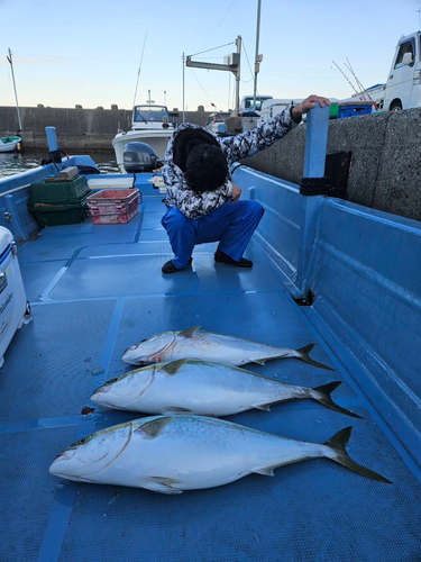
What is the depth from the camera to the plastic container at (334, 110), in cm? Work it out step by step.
Edge pixels: (334, 102), (334, 119)
Physical size across the line of sight ~ 26.6 cm
Apparent size = 119 - 102 = 17 px
Focal length ~ 340 px
Depth = focal length * physical size / apparent size = 340 * 26.6 / 17 = 532.0 cm
